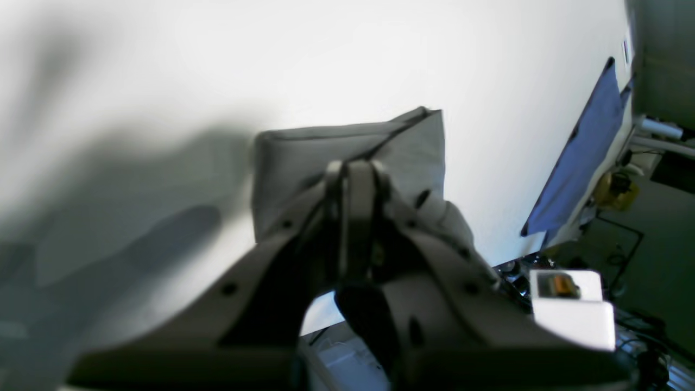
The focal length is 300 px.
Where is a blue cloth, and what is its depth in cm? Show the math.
Position in the image: (599, 123)
Endpoints: (544, 230), (618, 86)
Size in pixels = √((618 − 544)² + (230 − 86)²) = 162 px
Actual size ≈ 49.9 cm
Distance = focal length × actual size / size in pixels = 300 × 49.9 / 162 = 92.4 cm
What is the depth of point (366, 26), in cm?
24.9
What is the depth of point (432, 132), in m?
0.344
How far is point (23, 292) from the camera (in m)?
0.170
